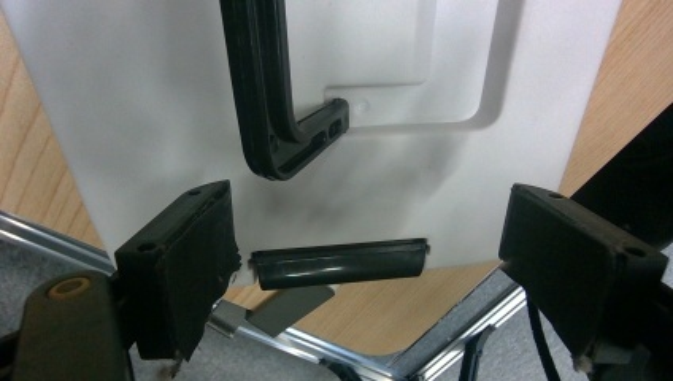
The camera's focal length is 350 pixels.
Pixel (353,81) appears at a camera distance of 11 centimeters.
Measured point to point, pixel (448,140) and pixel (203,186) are 8 centimeters apart.
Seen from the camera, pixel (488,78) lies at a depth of 11 centimeters.
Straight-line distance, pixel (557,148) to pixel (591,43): 3 centimeters.
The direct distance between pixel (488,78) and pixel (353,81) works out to 4 centimeters.
